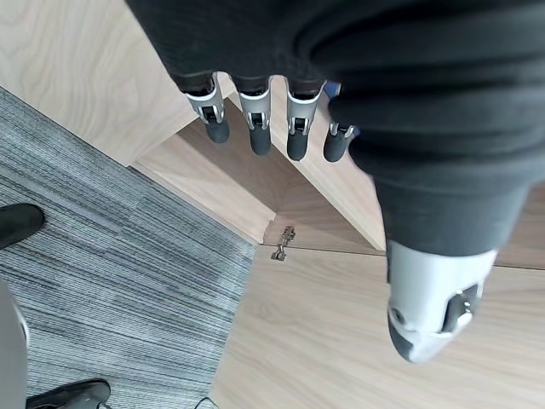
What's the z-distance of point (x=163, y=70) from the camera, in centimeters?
About 28.9 centimeters.

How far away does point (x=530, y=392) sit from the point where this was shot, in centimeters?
Around 33.9 centimeters.

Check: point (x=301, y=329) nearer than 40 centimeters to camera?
no

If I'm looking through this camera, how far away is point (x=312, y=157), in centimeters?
The camera is 39.5 centimeters from point (x=312, y=157).

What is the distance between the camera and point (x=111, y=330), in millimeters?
Close to 601 millimeters.

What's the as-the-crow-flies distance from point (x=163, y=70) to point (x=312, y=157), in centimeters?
Approximately 21.5 centimeters.

